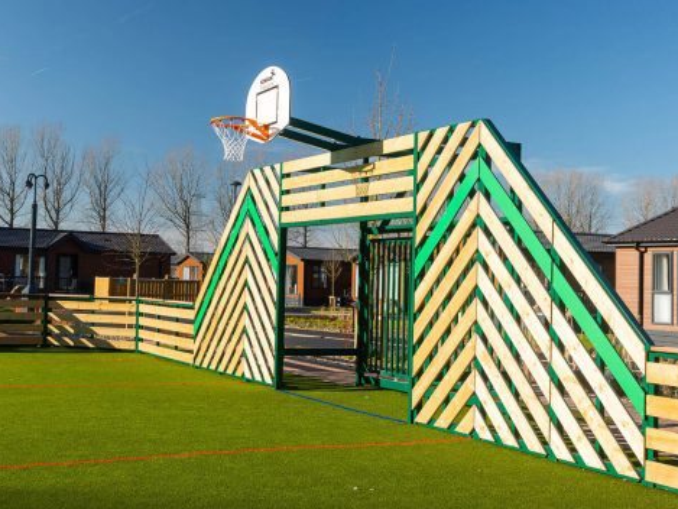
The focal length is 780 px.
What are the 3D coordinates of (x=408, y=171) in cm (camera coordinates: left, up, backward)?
(-82, 100, -950)

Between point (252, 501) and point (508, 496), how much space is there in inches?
75.9

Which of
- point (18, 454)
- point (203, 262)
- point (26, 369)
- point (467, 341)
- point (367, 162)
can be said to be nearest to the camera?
point (18, 454)

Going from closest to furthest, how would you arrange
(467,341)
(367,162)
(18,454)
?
(18,454) → (467,341) → (367,162)

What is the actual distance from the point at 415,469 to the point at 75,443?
3167 mm

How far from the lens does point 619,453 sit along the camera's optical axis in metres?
6.76

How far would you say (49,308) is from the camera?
56.3 feet

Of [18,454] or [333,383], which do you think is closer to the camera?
[18,454]

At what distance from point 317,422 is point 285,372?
4.61 metres

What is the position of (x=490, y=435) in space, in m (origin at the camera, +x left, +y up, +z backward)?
(-1.49, -1.80, -8.04)

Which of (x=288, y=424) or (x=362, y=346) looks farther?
(x=362, y=346)

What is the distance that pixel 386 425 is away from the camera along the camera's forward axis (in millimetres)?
8834

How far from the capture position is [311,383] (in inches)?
474

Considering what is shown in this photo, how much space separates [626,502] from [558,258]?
2.28m

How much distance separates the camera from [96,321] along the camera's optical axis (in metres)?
17.1

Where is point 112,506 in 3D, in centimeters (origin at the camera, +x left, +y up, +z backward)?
(155, -173, -526)

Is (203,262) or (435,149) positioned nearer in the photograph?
(435,149)

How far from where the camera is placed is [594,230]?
65.8 meters

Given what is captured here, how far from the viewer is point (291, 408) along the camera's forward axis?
978cm

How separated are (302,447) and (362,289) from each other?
456cm

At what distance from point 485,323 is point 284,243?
458 cm

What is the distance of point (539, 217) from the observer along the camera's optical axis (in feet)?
24.9

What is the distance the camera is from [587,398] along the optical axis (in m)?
7.07
